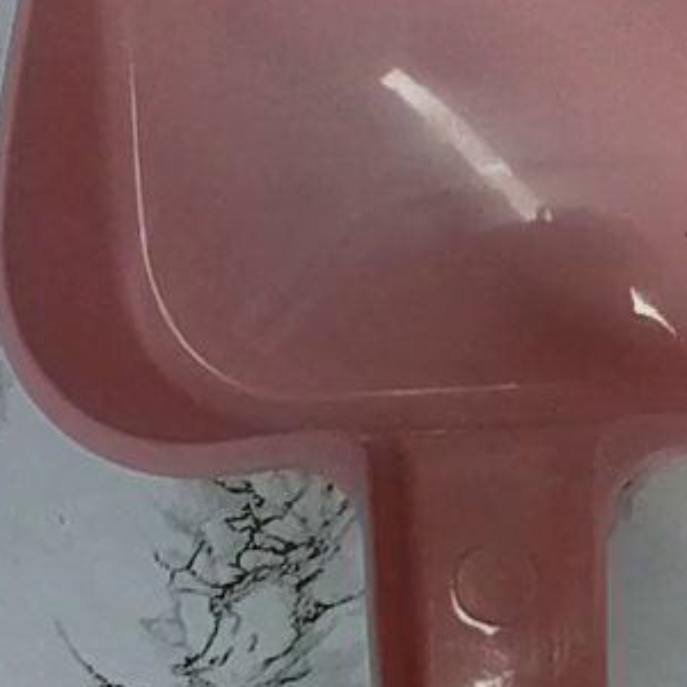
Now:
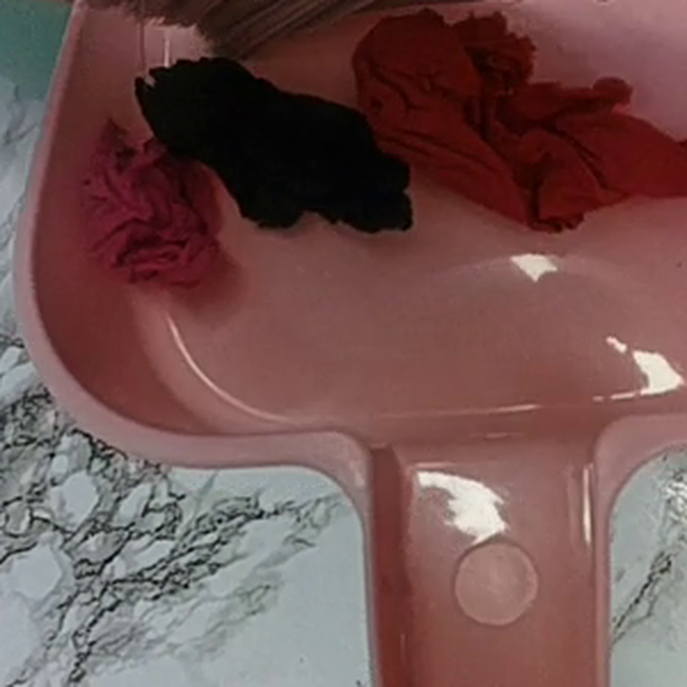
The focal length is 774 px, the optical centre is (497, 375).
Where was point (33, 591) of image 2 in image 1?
out of view
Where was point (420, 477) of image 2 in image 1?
moved
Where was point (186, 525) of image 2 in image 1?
out of view
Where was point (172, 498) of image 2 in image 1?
out of view
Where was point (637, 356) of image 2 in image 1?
moved
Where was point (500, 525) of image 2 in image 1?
moved
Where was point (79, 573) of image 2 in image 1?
out of view
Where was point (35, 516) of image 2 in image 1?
out of view
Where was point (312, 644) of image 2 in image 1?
[71, 490]
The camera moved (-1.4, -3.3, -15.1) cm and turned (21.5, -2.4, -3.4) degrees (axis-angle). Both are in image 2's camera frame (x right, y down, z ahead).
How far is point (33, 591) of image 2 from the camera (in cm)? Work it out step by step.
In image 1: out of view, so can't triangulate
Estimated depth ≈ 30.2 cm
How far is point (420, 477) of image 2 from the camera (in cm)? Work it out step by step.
In image 1: it moved, so can't triangulate
Estimated depth ≈ 8.2 cm
